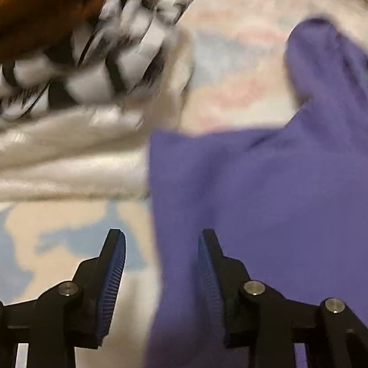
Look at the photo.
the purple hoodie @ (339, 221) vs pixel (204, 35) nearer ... the purple hoodie @ (339, 221)
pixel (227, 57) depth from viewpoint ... 39 cm
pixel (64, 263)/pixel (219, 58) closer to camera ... pixel (64, 263)
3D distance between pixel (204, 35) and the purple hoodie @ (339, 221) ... 40 cm
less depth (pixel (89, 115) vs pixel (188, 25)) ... pixel (89, 115)
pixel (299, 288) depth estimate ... 16 cm
